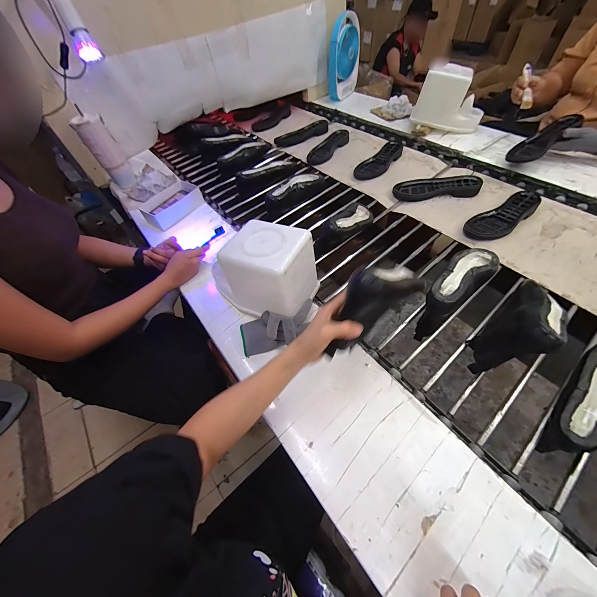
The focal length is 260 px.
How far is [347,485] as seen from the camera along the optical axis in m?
0.402

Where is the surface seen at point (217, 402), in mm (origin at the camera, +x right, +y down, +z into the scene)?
(-120, 155, 385)

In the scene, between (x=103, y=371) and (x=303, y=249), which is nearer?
(x=303, y=249)

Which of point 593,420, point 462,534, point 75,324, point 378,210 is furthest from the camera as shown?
point 378,210

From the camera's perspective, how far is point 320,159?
1.041 metres

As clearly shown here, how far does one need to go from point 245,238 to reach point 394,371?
1.314 feet

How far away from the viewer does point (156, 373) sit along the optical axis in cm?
85.6

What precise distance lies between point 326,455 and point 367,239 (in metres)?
0.570

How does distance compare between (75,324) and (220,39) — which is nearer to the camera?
(75,324)

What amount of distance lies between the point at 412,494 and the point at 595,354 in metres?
0.402

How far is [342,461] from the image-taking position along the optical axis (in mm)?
421

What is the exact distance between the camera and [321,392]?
483mm

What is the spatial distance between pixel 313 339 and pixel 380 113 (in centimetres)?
125.2

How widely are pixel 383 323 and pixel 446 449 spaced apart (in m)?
0.401

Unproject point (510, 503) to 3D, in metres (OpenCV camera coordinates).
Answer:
(0.302, 0.293, 0.370)

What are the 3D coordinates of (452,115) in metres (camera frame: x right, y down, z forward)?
(0.577, -0.685, 0.971)

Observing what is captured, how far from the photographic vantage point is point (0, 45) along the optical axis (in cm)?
60.3

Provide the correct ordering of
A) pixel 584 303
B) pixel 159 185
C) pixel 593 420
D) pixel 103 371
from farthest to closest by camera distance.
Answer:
pixel 159 185
pixel 103 371
pixel 584 303
pixel 593 420

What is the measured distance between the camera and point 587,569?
1.077 feet

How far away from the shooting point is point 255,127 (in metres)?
1.256

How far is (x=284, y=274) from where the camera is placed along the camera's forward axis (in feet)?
1.469

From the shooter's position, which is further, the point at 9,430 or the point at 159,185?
the point at 9,430

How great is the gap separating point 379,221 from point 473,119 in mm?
644
